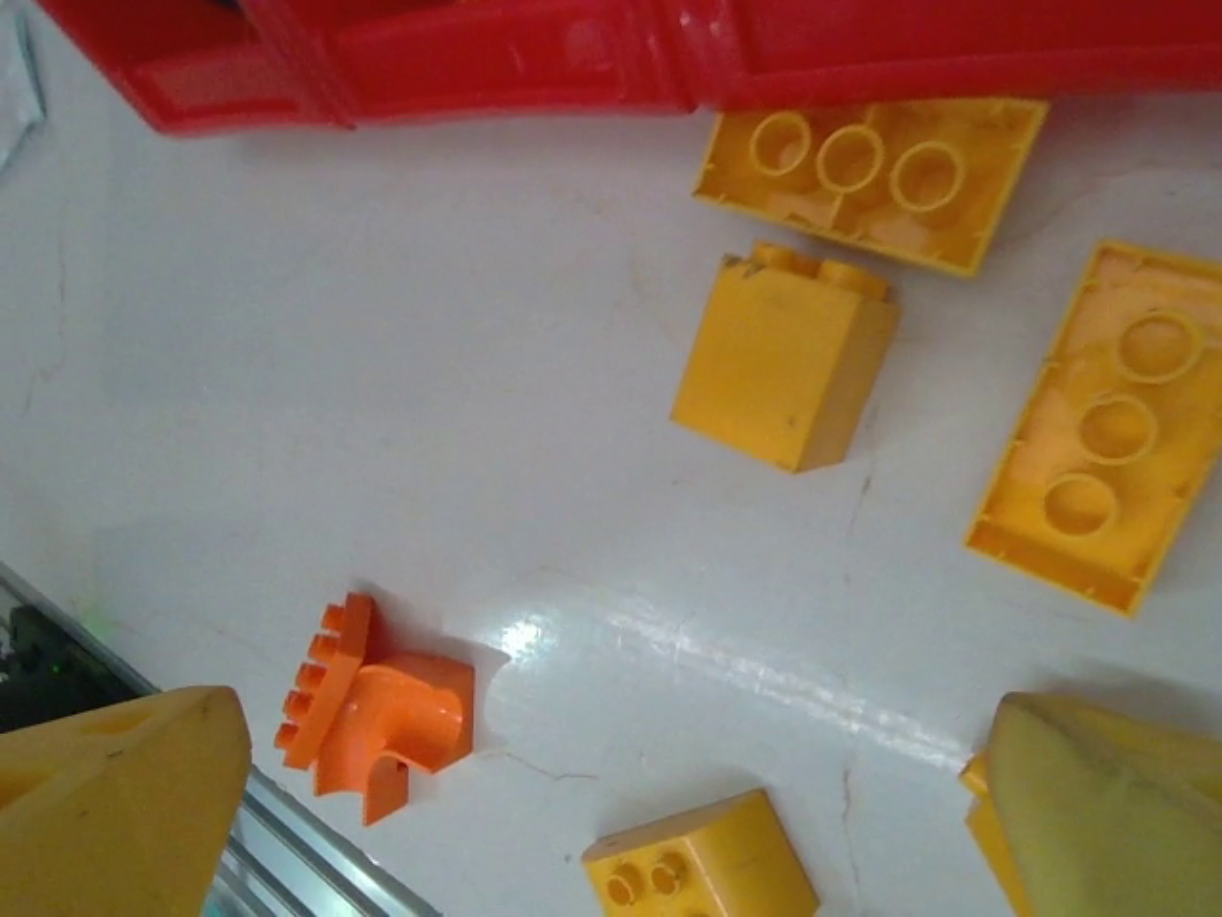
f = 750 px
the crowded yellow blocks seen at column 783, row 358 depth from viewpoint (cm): 15.2
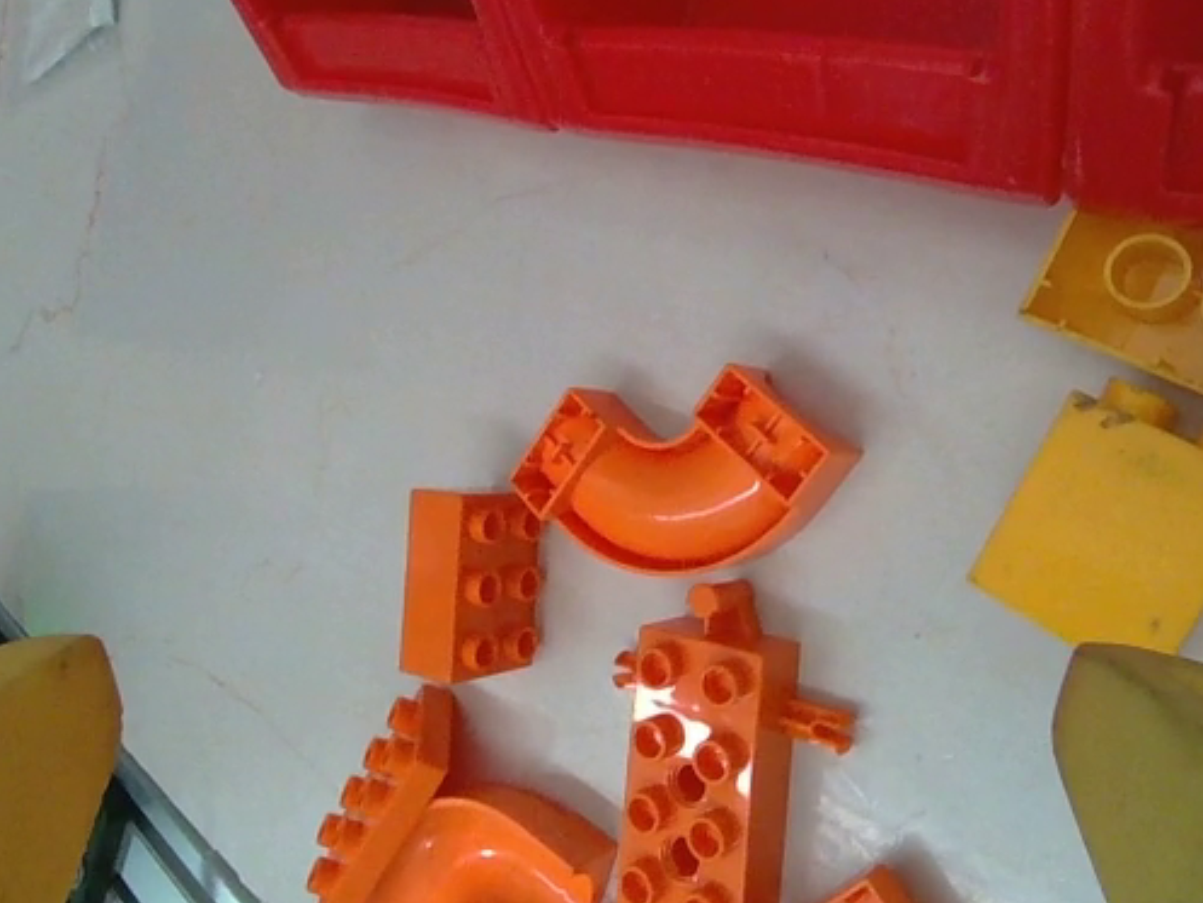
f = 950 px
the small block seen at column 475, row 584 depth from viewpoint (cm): 24.0
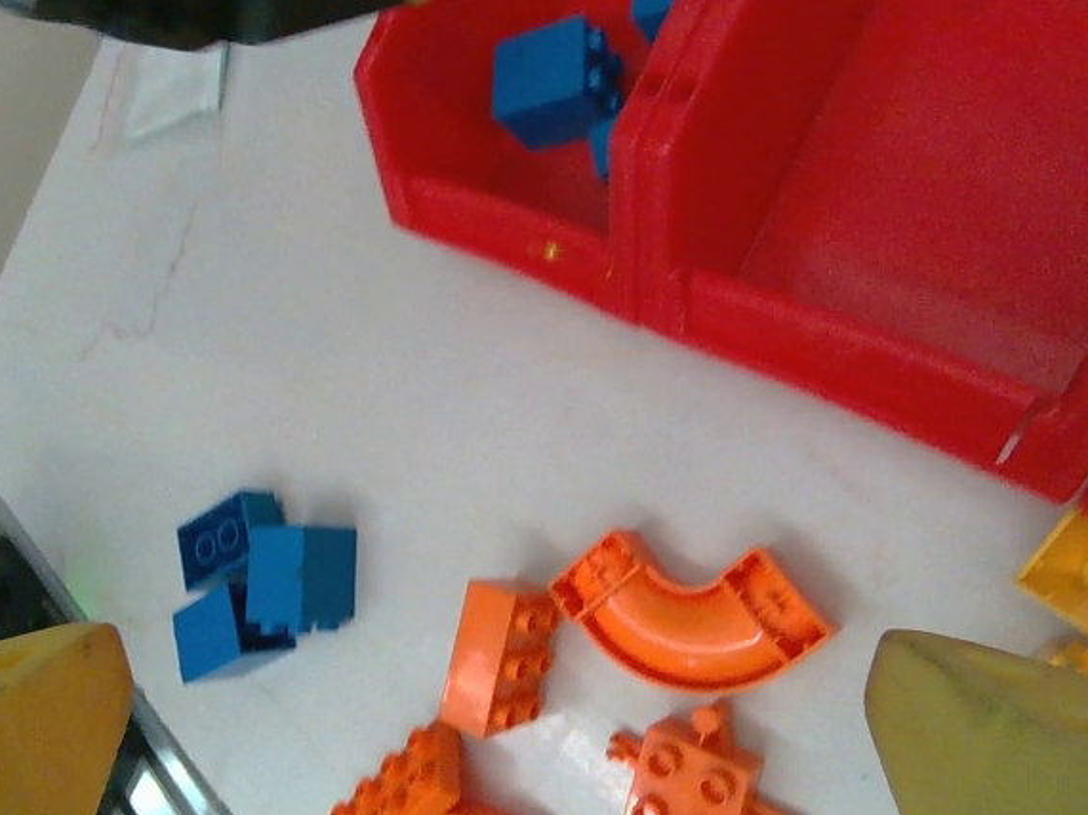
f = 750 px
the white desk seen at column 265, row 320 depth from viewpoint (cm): 38.5
